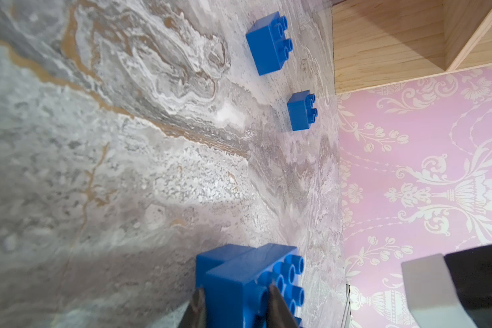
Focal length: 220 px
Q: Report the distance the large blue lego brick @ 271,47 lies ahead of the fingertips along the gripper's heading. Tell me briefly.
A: It's 129 mm.
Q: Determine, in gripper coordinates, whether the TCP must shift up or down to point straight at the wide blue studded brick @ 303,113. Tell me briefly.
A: Shift up.
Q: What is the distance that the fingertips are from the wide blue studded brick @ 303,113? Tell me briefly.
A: Around 197 mm to the wide blue studded brick @ 303,113.
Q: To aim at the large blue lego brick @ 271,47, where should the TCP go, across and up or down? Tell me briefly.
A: Translate 26 mm to the right and 89 mm up.
